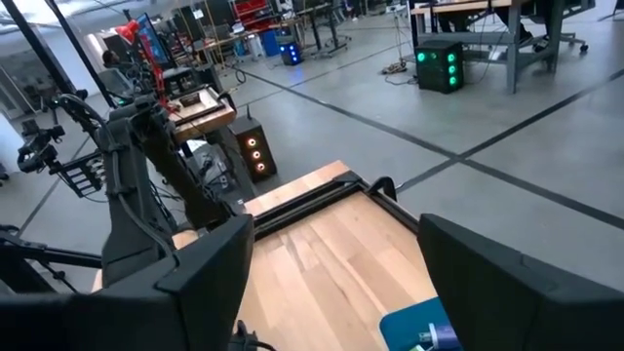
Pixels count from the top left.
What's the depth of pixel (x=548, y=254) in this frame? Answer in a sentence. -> The z-distance from the camera to pixel (x=548, y=254) is 58.4 in.
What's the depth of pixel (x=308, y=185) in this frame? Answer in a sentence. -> The z-distance from the camera to pixel (x=308, y=185) is 35.9 in.
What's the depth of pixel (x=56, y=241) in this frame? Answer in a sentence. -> The z-distance from the camera to pixel (x=56, y=241) is 108.2 in.
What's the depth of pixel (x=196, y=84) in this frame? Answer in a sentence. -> The z-distance from the camera to pixel (x=196, y=84) is 127.9 in.
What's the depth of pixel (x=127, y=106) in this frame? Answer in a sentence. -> The z-distance from the camera to pixel (x=127, y=106) is 19.4 in.
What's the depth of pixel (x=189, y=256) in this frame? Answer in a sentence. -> The z-distance from the camera to pixel (x=189, y=256) is 2.9 in.
